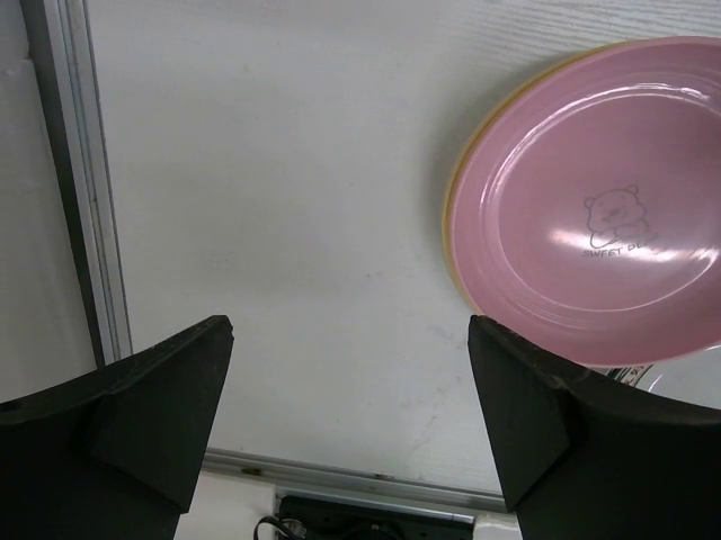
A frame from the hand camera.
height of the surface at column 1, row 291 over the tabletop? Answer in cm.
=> 2.4 centimetres
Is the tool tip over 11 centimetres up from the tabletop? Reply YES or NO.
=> YES
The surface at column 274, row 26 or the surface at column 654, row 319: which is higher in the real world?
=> the surface at column 654, row 319
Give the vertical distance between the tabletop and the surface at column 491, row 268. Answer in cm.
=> 2.2 centimetres
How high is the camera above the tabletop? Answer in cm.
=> 30.2 centimetres
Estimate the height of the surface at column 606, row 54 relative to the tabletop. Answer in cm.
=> 3.4 centimetres
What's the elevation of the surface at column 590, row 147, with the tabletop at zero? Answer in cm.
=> 1.5 centimetres
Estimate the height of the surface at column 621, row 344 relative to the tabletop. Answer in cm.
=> 3.1 centimetres
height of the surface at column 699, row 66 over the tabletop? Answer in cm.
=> 2.7 centimetres
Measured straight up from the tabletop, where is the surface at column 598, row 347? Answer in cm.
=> 3.2 centimetres
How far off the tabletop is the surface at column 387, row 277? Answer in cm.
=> 0.0 centimetres
